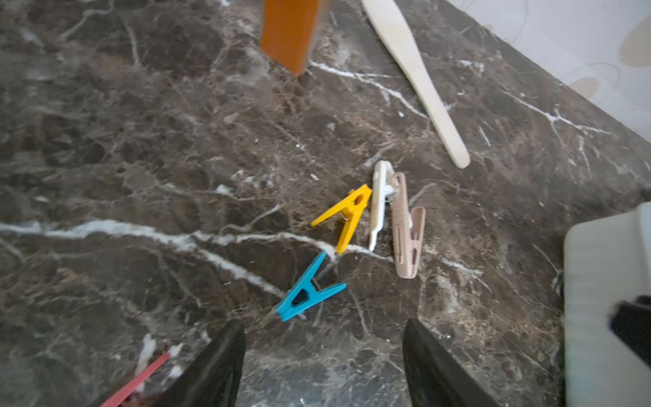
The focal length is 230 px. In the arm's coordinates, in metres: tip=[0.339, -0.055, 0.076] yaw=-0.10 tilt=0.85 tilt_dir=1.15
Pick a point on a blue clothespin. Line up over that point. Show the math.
Blue clothespin: at (309, 292)
Going straight down, the gripper lands at: (292, 314)
Error right in the picture ~ 0.012 m
Error up in the picture ~ 0.012 m
Picture right, in the arm's axes = (cos(yaw), sin(yaw)) = (cos(-0.10), sin(-0.10)) = (0.995, -0.100)
Picture up, in the arm's axes = (-sin(yaw), cos(yaw)) = (0.100, 0.995)
Move = error right * picture right + error up * picture up = 0.012 * (0.995, -0.100) + 0.012 * (0.100, 0.995) = (0.013, 0.011) m
Goal = tip + move = (0.339, -0.055) + (0.013, 0.011) = (0.352, -0.044) m
Distance to move = sqrt(0.013**2 + 0.011**2) = 0.017 m
Already lined up (within 0.02 m)? 0.017 < 0.02, so yes
